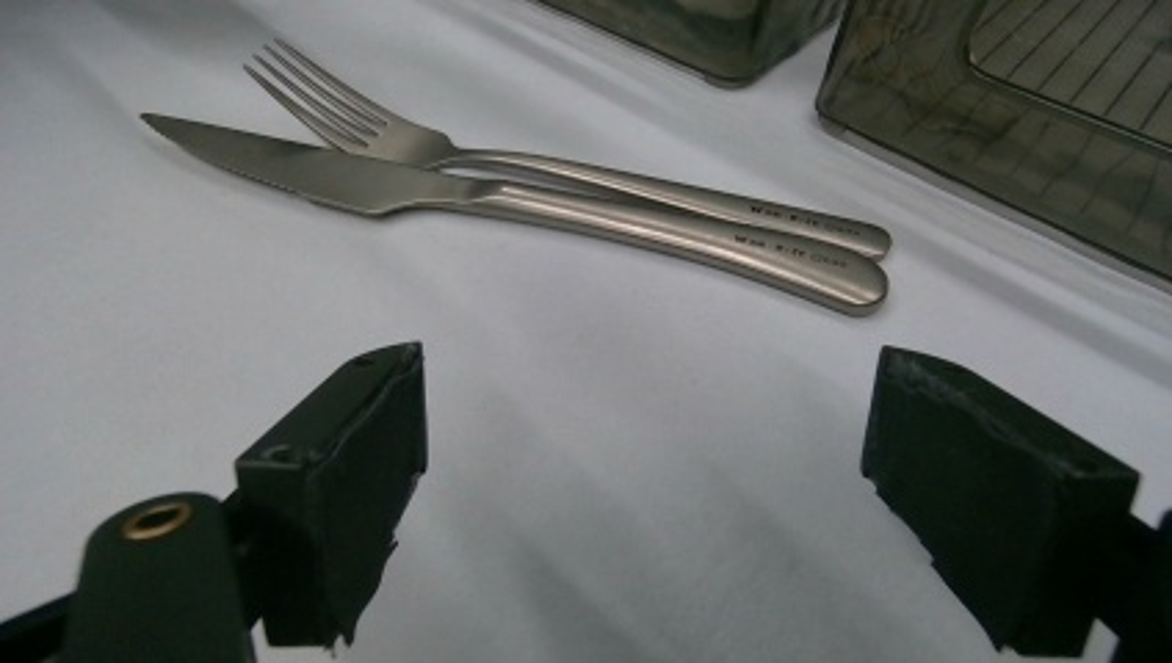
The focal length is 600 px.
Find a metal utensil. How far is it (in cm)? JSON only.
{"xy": [808, 269], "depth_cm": 15.1}
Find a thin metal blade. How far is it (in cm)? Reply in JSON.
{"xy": [371, 186], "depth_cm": 17.4}
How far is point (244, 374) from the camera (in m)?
0.14
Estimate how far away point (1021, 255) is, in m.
0.16
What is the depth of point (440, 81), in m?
0.21
